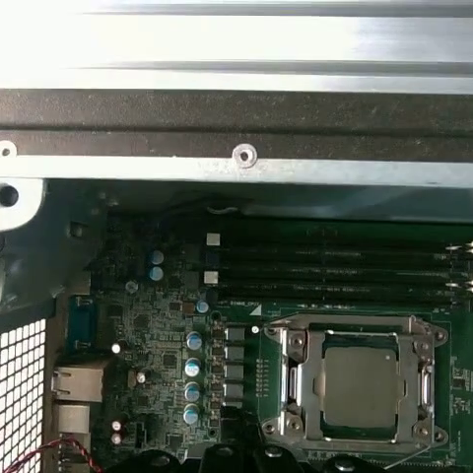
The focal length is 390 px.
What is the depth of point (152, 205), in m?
0.20
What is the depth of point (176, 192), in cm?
17.4
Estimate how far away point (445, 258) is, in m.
0.22
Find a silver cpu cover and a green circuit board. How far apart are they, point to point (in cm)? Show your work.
Silver cpu cover: at (357, 384), depth ≈ 21.1 cm
Green circuit board: at (136, 310), depth ≈ 22.7 cm
Gap across the image ≈ 12.7 cm
Depth gap = 22.7 - 21.1 = 1.6 cm
Distance = √(gap across the image² + depth gap²) = √(12.7² + 1.6²) = 12.8 cm
